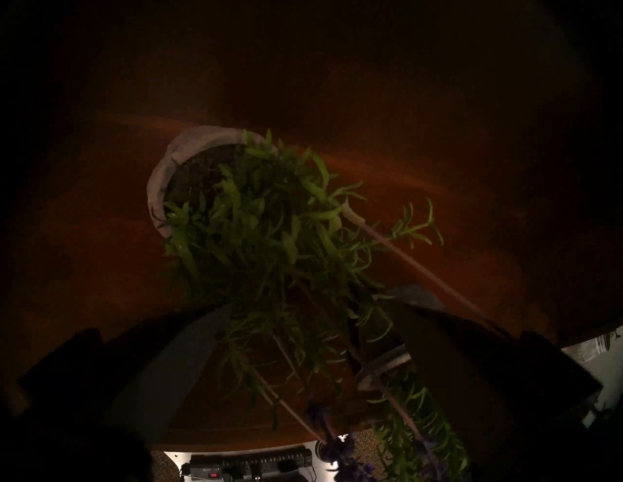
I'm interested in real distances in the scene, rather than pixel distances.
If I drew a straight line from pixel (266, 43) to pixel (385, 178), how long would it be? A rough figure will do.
225 millimeters
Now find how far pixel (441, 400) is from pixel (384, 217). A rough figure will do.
249 millimeters
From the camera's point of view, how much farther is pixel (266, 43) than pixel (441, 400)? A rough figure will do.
113 millimeters
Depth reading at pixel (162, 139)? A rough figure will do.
224 millimeters
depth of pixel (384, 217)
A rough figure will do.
298 millimeters
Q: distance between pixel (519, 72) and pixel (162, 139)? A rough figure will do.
389 millimeters
